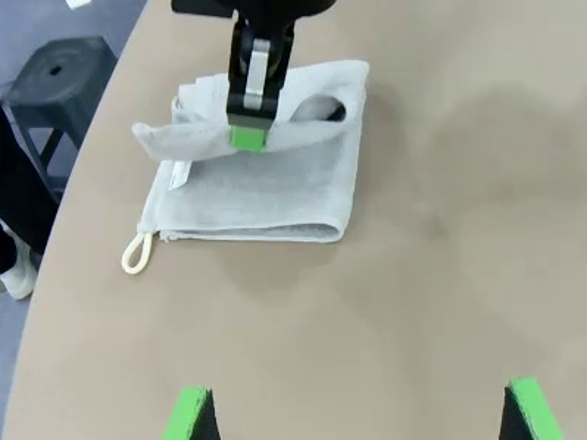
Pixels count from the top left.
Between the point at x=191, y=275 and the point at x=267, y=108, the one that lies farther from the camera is the point at x=191, y=275.
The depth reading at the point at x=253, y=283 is 404 mm.
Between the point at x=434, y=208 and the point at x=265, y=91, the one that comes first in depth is the point at x=265, y=91.
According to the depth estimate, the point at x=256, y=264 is 412 mm from the camera.
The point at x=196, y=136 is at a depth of 385 mm.
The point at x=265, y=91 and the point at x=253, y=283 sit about 167 mm from each other.
